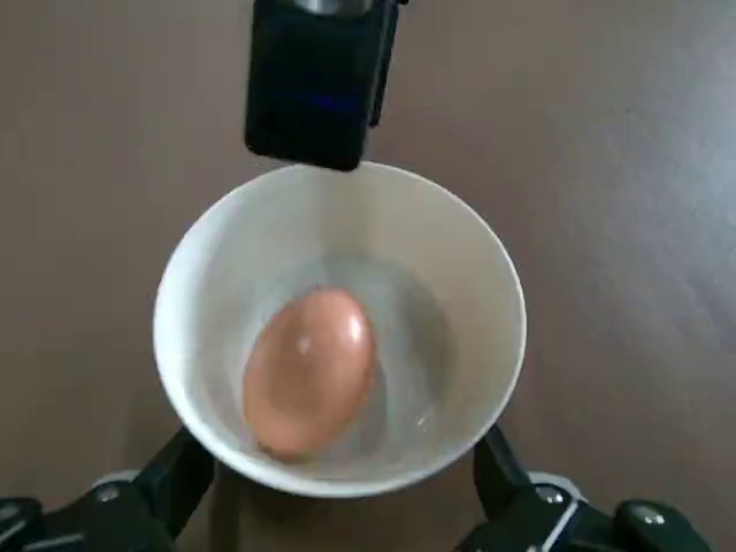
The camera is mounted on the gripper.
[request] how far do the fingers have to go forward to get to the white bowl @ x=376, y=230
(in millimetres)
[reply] Roughly 45 millimetres.
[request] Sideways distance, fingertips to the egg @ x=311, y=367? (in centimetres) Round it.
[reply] For the egg @ x=311, y=367: 1 centimetre to the left.
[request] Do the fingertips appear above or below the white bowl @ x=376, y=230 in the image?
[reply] The fingertips appear below the white bowl @ x=376, y=230 in the image.
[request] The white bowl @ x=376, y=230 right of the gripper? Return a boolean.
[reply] True
